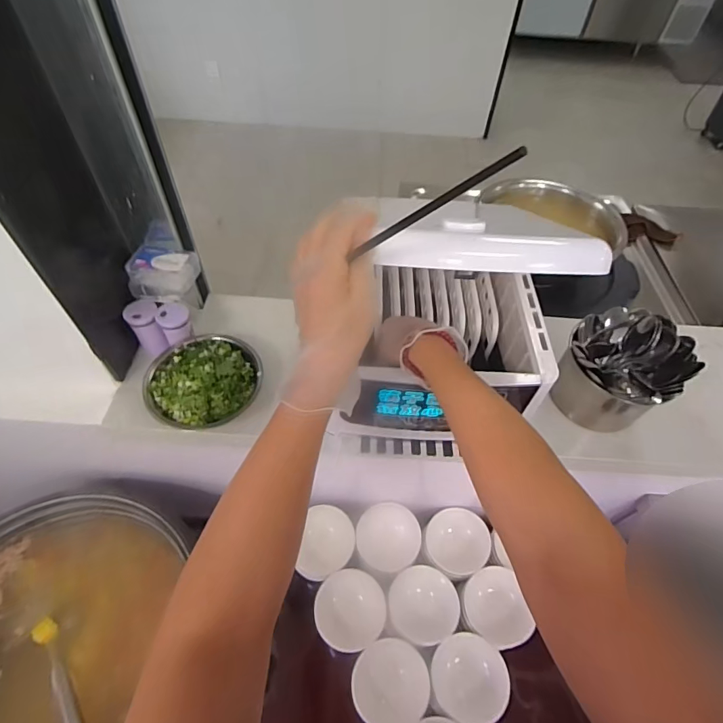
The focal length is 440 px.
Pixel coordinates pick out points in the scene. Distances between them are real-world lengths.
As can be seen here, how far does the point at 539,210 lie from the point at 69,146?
93.7 cm

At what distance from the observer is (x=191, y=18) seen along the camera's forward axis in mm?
2194

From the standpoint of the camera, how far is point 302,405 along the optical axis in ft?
1.149

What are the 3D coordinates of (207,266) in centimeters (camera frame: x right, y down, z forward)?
(-84.7, -52.3, 241.1)

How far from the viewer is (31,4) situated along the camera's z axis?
1.416 feet

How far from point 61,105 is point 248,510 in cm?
50.5

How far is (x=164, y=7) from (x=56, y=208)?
2.225 meters

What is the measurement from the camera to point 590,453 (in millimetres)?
676

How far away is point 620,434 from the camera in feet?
2.080

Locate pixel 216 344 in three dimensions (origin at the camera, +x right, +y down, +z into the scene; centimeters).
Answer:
(-21.8, -2.6, 66.0)

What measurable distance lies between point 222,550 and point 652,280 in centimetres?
115.1

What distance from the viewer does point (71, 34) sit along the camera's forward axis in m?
0.450

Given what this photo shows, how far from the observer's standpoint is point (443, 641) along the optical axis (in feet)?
2.395

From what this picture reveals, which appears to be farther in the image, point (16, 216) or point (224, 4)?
point (224, 4)

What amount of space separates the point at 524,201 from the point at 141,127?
83.3cm

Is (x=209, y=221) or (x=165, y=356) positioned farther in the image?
(x=209, y=221)

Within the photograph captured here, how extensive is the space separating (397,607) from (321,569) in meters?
0.161

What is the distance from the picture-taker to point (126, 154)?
0.543 m

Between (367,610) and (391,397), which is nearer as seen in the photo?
(391,397)

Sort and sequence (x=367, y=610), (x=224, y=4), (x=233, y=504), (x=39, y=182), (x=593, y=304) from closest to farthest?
(x=233, y=504) → (x=39, y=182) → (x=367, y=610) → (x=593, y=304) → (x=224, y=4)

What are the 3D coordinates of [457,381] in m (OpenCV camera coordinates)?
(0.088, 0.018, 0.401)

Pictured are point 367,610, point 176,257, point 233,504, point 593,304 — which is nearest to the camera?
point 233,504

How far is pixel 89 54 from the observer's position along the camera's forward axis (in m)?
0.461
